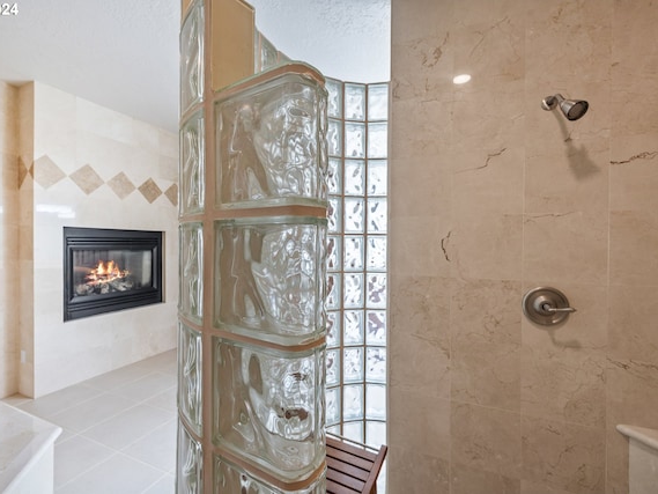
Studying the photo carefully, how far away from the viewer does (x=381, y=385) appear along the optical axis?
1.98 m

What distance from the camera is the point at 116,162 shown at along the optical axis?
2976mm

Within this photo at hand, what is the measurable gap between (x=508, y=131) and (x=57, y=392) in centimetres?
343

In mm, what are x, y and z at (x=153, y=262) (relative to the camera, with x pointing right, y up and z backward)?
(-1856, -159, -3404)

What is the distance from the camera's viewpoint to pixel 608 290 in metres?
1.01

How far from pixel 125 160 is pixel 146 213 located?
536 mm

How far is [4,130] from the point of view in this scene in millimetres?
2373

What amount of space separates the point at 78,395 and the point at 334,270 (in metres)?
2.27

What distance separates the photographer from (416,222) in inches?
49.0

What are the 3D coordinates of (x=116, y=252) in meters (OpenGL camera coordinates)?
(-2.02, -0.06, -3.06)

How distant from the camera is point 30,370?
241 cm

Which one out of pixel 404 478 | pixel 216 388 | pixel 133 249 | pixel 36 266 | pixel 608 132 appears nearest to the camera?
pixel 216 388

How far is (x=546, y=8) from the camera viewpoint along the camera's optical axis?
1.06 meters

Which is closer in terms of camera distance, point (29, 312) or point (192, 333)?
point (192, 333)

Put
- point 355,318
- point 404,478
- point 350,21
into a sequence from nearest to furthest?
point 404,478 < point 350,21 < point 355,318

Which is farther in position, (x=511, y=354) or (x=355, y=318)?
(x=355, y=318)

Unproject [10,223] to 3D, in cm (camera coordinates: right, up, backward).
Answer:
(-236, 17, -242)

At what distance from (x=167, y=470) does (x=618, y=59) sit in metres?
2.61

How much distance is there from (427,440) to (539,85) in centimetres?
137

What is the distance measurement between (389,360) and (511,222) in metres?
0.72

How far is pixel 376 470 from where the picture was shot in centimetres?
114

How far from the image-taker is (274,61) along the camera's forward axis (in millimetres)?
707

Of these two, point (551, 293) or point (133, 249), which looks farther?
point (133, 249)
